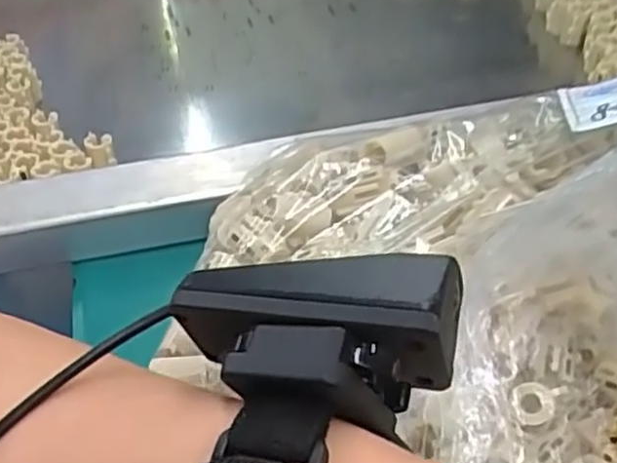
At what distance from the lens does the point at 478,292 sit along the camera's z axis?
238mm

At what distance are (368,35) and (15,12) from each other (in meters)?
0.317

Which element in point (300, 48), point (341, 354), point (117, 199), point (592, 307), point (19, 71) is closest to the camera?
point (341, 354)

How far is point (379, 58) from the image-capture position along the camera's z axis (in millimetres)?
475

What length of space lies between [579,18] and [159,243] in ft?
0.971

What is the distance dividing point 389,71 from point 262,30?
3.96 inches

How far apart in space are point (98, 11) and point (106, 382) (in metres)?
0.486

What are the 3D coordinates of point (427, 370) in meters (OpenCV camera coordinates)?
(0.029, 0.034, 0.183)

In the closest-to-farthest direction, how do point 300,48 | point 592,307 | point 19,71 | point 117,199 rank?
point 592,307 < point 117,199 < point 19,71 < point 300,48

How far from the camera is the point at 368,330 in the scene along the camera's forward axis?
170 mm

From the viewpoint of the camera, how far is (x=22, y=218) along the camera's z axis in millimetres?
320

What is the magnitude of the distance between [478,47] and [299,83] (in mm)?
107

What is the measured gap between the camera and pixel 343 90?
17.89 inches

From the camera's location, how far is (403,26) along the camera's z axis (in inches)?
19.71

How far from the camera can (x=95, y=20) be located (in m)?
0.628

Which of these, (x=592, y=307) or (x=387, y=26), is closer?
(x=592, y=307)

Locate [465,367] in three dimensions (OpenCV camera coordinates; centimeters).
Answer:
(4.8, 4.2, 23.1)

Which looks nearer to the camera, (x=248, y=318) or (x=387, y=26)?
(x=248, y=318)

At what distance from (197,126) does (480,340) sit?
249 mm

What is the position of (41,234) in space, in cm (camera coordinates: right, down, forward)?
(-12.0, 0.1, 32.1)

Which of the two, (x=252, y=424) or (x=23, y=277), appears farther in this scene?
(x=23, y=277)

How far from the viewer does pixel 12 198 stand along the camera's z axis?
0.332 metres

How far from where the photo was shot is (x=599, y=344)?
26.6 centimetres
